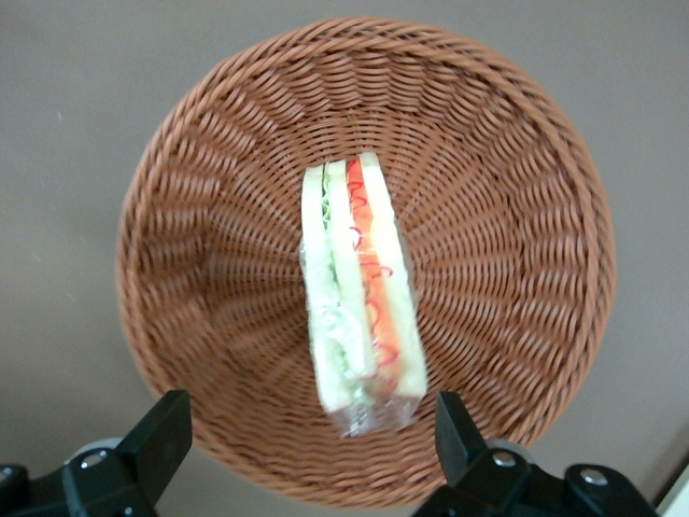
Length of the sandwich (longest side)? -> 149 millimeters
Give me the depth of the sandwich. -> 197 millimeters
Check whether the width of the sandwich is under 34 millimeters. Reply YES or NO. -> NO
